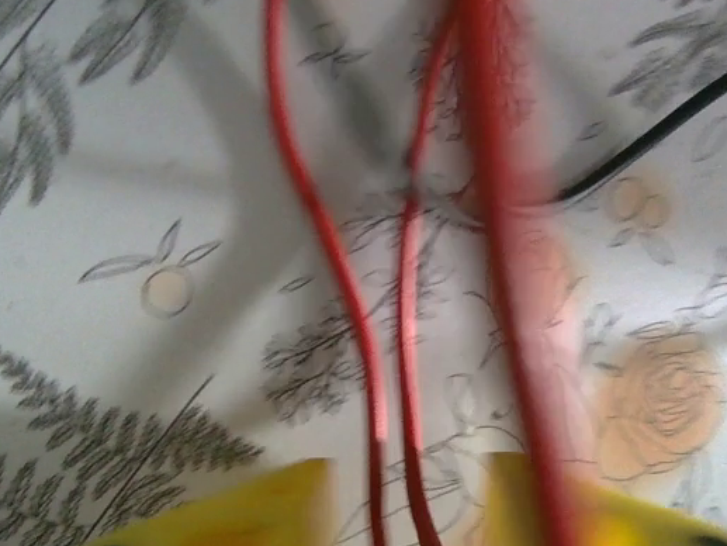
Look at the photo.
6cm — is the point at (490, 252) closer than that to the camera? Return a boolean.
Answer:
False
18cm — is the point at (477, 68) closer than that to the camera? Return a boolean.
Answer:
True
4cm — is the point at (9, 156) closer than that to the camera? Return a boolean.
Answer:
False
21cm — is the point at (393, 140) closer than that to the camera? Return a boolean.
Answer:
True
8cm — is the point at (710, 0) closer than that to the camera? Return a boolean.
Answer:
False
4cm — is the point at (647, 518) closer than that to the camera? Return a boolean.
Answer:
False
